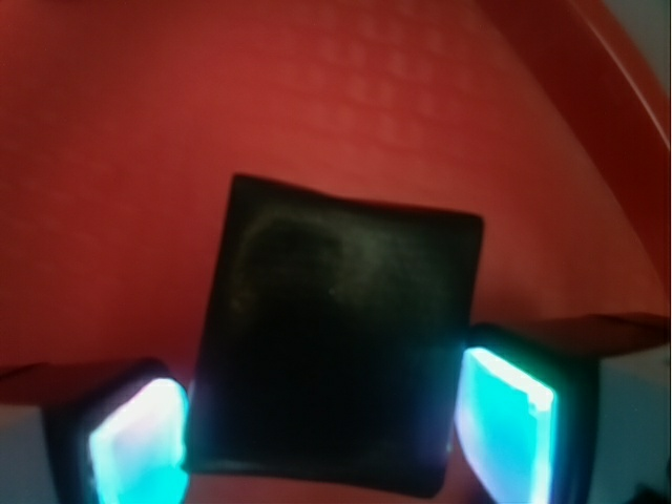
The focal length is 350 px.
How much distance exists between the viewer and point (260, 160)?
84 mm

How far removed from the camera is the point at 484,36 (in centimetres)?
8.4

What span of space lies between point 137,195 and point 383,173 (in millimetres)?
60

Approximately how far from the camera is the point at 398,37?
8.4 centimetres

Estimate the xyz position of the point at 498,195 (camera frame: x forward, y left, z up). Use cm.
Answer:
(8.5, -4.5, 1.5)

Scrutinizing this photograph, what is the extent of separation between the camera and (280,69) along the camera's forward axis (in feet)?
0.275

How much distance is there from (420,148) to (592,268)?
55 mm

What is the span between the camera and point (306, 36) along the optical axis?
0.275 feet

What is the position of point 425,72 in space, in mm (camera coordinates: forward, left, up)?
(85, -27, 46)

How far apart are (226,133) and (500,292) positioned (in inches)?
3.07

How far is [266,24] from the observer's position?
0.084m

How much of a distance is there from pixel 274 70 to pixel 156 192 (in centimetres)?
4.1

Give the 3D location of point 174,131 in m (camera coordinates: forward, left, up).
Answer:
(0.083, 0.035, 0.031)

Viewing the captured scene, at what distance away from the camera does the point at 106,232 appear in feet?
0.271

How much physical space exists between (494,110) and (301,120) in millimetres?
49

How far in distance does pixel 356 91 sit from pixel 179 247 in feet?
0.189

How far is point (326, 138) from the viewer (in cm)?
8.4

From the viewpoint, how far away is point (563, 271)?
85 millimetres
